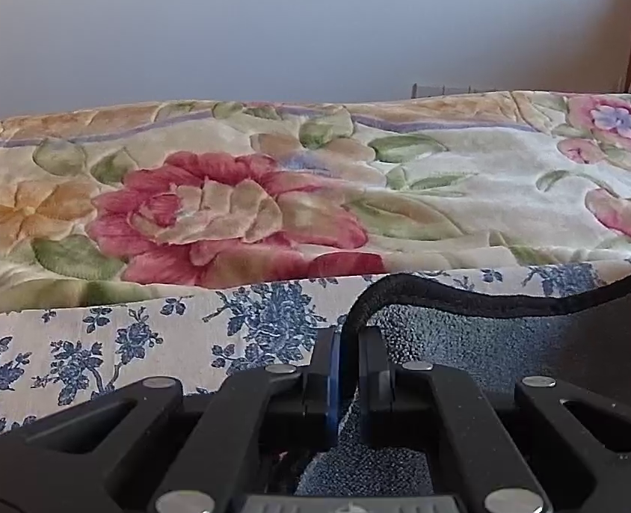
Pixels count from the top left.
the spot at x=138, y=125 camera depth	26 inches.
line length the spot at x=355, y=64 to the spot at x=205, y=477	58 inches.
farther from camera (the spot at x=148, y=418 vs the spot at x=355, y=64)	The spot at x=355, y=64.
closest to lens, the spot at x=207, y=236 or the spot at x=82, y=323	The spot at x=82, y=323.
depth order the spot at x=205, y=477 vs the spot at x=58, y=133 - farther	The spot at x=58, y=133.
